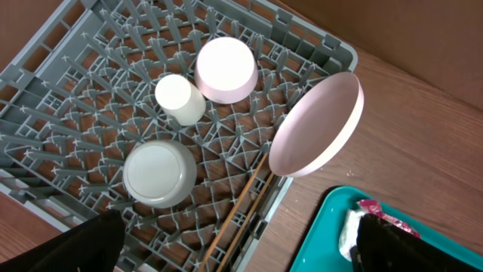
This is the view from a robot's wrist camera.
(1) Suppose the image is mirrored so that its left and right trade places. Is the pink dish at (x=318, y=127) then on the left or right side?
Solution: left
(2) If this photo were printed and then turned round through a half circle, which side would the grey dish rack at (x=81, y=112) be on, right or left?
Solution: right
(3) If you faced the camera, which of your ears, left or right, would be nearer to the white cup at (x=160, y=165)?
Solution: right
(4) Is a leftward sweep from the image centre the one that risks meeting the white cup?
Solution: yes
